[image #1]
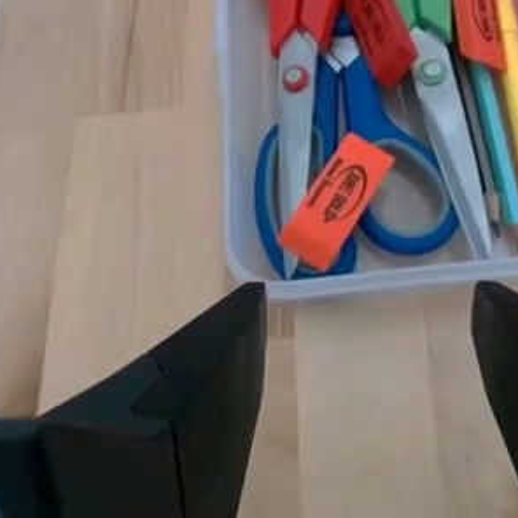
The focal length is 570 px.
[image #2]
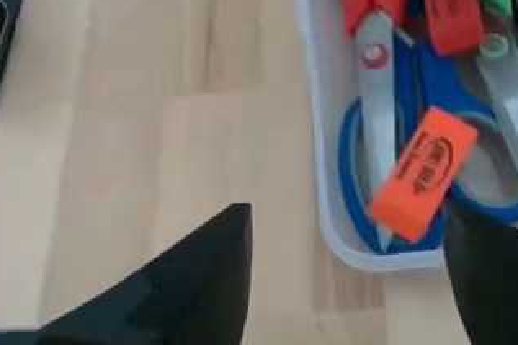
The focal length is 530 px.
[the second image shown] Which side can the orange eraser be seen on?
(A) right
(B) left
(A) right
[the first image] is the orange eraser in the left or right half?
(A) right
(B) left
(A) right
